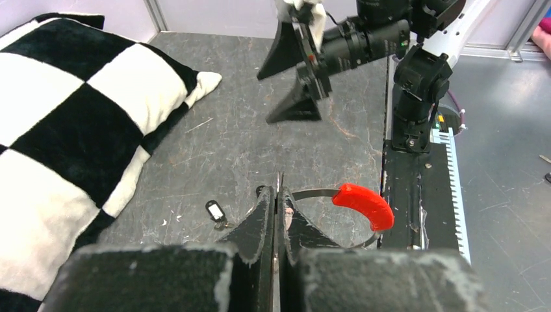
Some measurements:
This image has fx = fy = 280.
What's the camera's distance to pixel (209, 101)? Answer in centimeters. 66.6cm
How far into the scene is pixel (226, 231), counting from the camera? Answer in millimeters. 463mm
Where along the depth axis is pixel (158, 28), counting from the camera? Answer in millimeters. 919mm
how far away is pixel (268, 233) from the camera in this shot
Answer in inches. 3.4in
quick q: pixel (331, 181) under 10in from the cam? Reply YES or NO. NO
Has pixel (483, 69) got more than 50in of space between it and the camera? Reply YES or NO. NO
